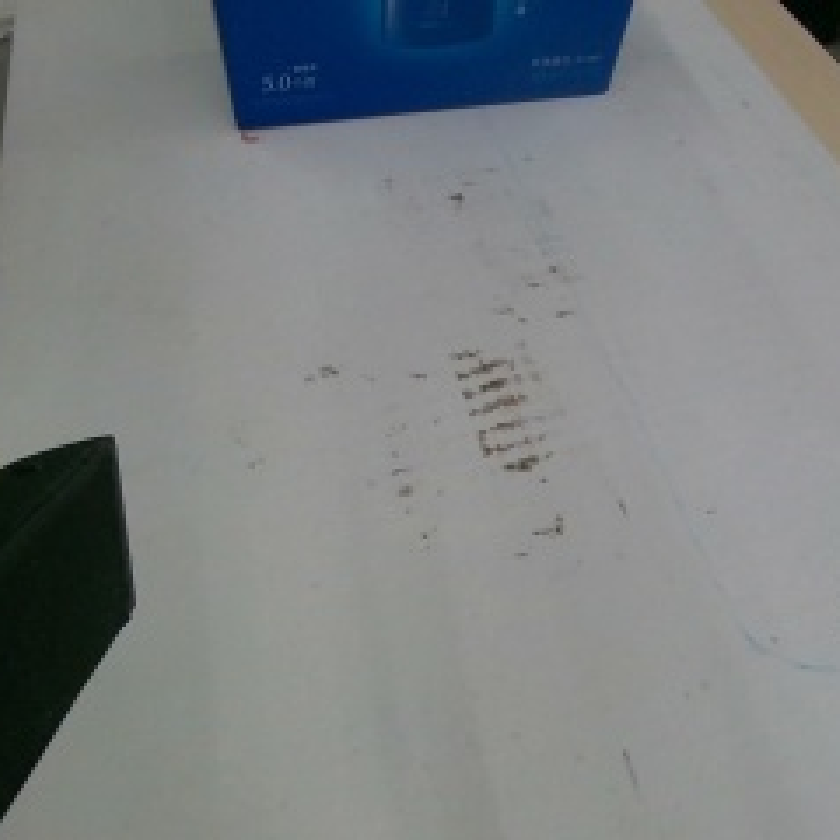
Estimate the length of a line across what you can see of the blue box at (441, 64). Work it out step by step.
True span ≈ 24.1 cm
Edges: (229, 64), (614, 64)
Span in the image = 614 - 229 = 385 px
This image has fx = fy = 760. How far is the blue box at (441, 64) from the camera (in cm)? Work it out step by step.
Distance from the camera = focal length · true span / span in the image = 760 · 24.1 / 385 = 47.6 cm
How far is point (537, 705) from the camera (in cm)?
28.7
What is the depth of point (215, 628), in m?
0.299
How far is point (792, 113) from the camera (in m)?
0.501
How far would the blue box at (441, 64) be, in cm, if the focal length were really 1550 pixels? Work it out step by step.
Distance from the camera = focal length · true span / span in the image = 1550 · 24.1 / 385 = 97.0 cm
